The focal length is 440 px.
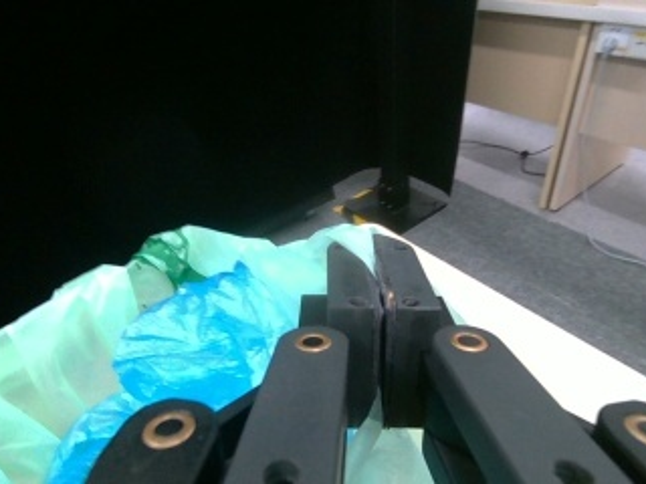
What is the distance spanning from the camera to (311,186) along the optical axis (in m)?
1.493

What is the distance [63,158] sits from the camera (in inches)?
37.80

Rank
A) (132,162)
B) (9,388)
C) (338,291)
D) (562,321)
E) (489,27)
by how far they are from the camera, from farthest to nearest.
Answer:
(489,27) > (562,321) > (132,162) > (9,388) > (338,291)

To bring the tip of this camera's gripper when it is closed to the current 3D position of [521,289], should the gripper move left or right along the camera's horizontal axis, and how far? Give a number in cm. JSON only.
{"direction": "right", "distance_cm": 61.5}

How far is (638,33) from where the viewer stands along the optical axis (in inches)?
48.75

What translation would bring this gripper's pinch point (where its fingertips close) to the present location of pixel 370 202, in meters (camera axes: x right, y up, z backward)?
(0.181, 0.165, -1.648)

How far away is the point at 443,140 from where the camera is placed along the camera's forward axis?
1452mm

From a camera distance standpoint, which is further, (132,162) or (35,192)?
(132,162)

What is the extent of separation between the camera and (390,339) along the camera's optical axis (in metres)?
0.082

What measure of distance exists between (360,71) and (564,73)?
0.687 metres

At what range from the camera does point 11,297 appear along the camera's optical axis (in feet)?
3.333

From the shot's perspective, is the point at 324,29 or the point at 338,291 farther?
the point at 324,29

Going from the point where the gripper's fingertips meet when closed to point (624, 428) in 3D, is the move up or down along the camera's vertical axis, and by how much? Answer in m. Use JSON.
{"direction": "down", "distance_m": 0.017}

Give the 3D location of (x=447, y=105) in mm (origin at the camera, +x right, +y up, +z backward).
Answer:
(392, 431, -1380)

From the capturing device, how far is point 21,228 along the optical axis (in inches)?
38.00

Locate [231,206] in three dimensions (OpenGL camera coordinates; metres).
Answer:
(-0.273, 0.106, -1.312)

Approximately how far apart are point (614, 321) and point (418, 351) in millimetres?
1436

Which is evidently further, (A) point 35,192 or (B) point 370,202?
(B) point 370,202

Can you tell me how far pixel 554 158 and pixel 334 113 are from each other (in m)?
0.833

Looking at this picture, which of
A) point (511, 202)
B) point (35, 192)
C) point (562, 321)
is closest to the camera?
point (35, 192)

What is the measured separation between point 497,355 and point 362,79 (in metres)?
1.468

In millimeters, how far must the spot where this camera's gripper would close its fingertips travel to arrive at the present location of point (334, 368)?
49

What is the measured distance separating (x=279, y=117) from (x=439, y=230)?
2.437 ft

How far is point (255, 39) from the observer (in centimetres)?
113.5

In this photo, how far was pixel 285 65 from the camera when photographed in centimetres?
122.3

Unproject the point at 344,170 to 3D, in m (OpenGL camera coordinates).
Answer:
(0.075, 0.253, -1.550)

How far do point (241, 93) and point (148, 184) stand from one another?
1.118ft
